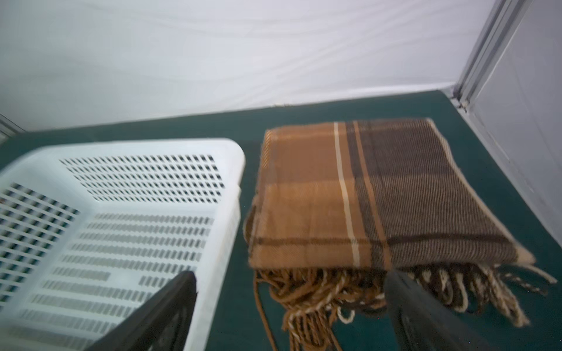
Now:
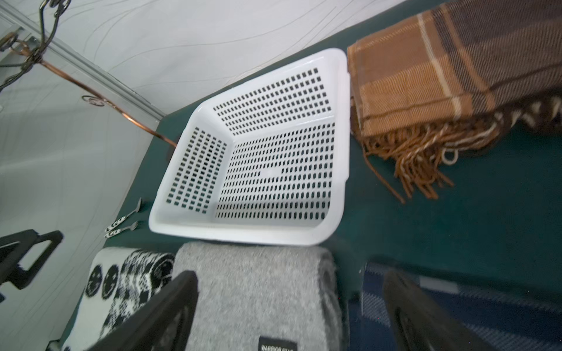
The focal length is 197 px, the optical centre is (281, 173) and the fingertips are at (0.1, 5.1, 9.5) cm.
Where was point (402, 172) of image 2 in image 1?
[291, 328]
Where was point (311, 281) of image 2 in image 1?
out of view
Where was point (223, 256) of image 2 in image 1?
out of view
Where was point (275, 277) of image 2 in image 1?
out of view
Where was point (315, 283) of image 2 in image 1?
out of view
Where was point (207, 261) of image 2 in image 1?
out of view
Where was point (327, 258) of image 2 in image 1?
out of view
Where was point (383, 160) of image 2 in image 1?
[273, 300]
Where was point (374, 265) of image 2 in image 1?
out of view
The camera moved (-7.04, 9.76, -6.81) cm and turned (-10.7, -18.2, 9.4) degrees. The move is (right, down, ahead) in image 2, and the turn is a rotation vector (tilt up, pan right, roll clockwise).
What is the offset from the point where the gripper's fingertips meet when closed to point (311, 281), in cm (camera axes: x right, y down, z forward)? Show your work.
Same point in image 1: out of view, so can't triangulate
Depth by eye ≈ 22.3 cm
Right of the camera ≈ 3.4 cm
Down from the camera ≈ 11.4 cm
Offset = (right, down, depth) - fingertips = (3.4, 11.4, 22.3) - (0.1, 5.1, 9.5) = (3.3, 6.3, 12.8) cm
Would the fingertips close on that exact spot? no
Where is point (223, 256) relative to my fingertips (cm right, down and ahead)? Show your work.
Same point in image 1: out of view, so can't triangulate
Depth by eye ≈ 30.6 cm
Right of the camera ≈ -9.0 cm
Down from the camera ≈ 12.0 cm
Offset = (right, down, depth) - fingertips = (-9.0, 12.0, 30.6) - (0.1, 5.1, 9.5) = (-9.1, 6.9, 21.1) cm
Would the fingertips close on that exact spot? no
